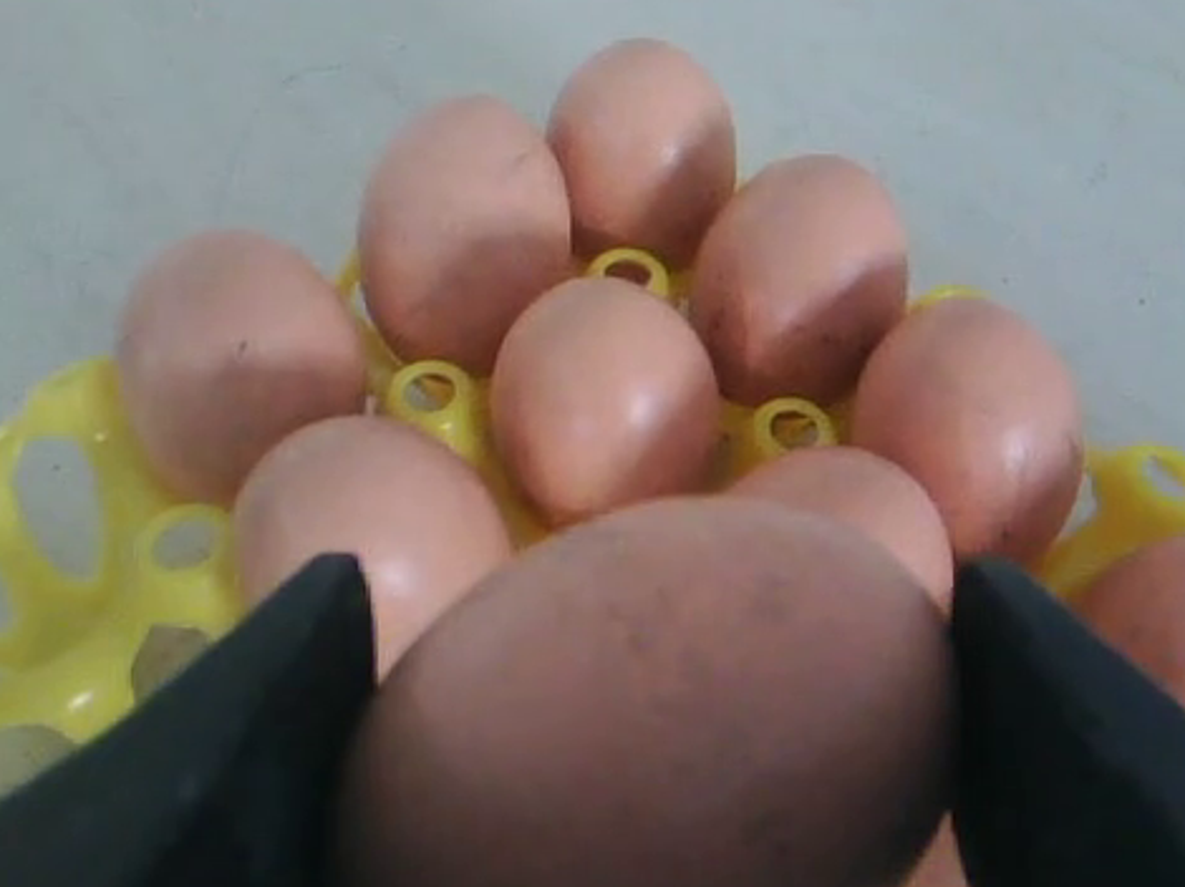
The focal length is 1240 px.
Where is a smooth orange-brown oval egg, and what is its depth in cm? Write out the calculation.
Pixel: (641, 124)
Edge pixels: (641, 39), (641, 245)
Size in the image = 245 − 39 = 206 px
True size ≈ 4.2 cm
Depth = focal length × true size ÷ size in the image = 1240 × 4.2 ÷ 206 = 25.3 cm
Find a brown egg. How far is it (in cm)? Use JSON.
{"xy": [664, 749], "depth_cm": 8.6}
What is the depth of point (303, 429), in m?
0.214
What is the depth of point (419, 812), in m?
0.088
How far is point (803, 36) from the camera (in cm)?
37.2
